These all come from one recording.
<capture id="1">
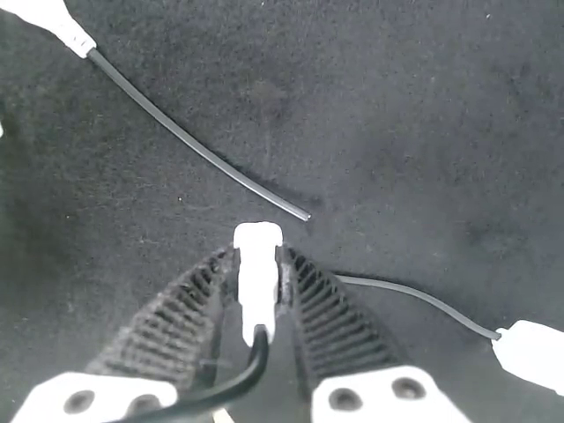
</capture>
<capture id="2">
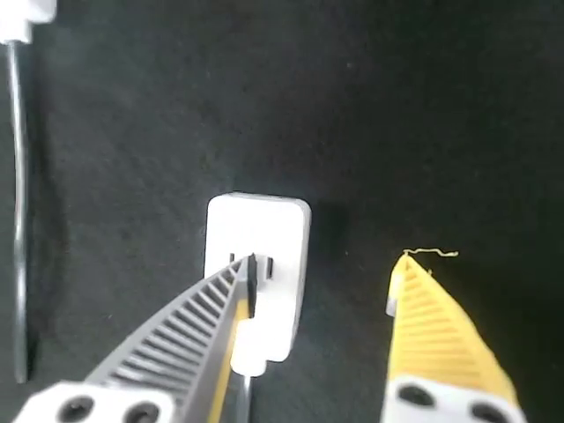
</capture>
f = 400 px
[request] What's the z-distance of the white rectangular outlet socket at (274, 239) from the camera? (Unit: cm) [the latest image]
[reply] 12.3 cm
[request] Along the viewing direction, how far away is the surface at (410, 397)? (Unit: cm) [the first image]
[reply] 7.7 cm
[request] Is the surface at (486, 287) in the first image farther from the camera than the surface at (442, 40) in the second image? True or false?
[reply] true
